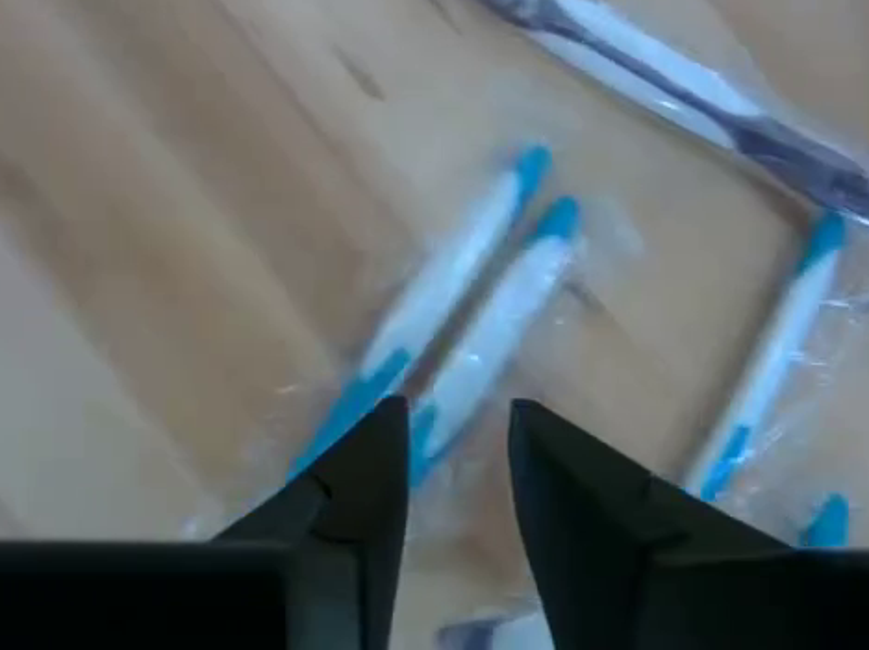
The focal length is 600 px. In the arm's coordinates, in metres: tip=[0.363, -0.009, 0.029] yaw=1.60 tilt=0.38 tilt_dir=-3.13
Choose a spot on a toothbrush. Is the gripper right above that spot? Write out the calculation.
Toothbrush: at (417, 315)
Going straight down, the gripper lands at: (444, 397)
Offset right in the image ≈ -0.006 m
Offset up in the image ≈ 0.020 m
Image right, in the arm's axes = (cos(yaw), sin(yaw)) = (cos(1.60), sin(1.60)) = (-0.029, 1.000)
Image up, in the arm's axes = (-sin(yaw), cos(yaw)) = (-1.000, -0.029)
Move = offset right · image right + offset up · image up = -0.006 · (-0.029, 1.000) + 0.020 · (-1.000, -0.029) = (-0.020, -0.007) m
Goal = tip + move = (0.363, -0.009) + (-0.020, -0.007) = (0.343, -0.016) m
Length of the move = √((-0.020)² + (-0.007)²) = 0.021 m
Lined up (within 0.02 m)? 0.021 ≥ 0.02, so no
